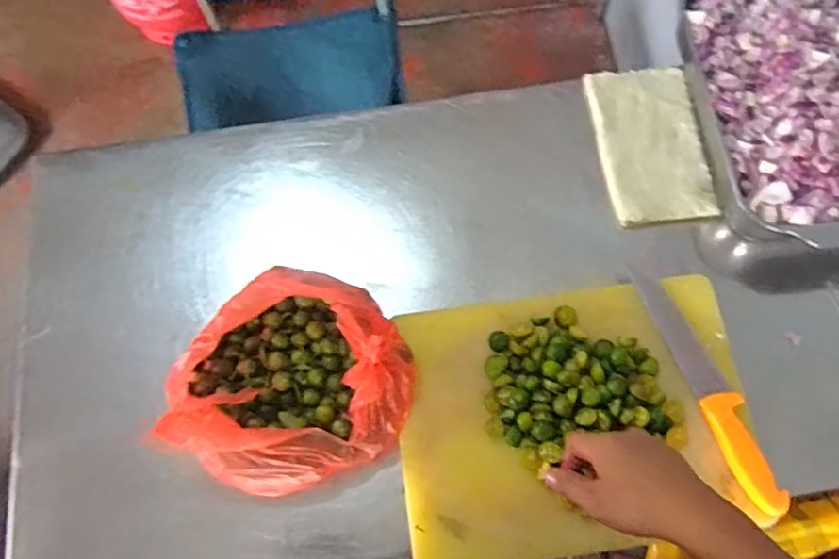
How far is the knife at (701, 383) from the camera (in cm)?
70.1
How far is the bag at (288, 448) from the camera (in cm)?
68.9
